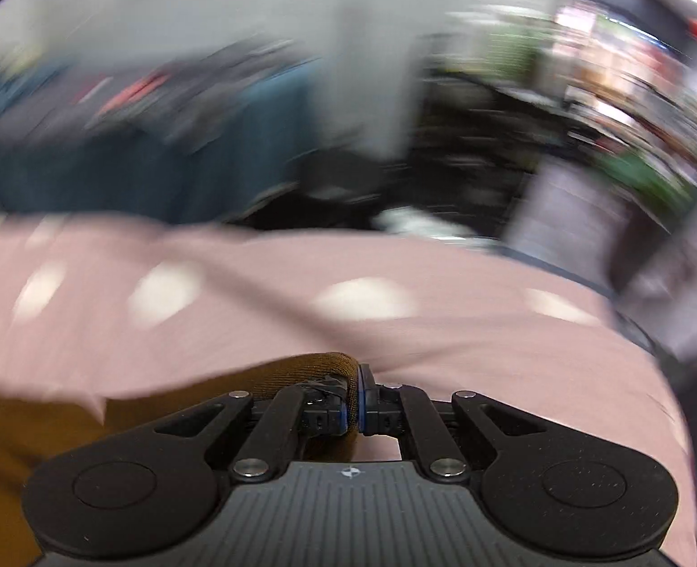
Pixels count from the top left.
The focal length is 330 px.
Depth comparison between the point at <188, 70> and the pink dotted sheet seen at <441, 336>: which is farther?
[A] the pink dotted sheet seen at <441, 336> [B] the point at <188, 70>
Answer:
B
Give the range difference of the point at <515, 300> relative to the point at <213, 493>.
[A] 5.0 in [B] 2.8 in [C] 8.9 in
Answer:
C
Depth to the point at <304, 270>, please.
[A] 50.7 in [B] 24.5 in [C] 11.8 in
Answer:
C
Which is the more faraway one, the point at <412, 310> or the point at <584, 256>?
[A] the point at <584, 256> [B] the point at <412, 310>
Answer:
A
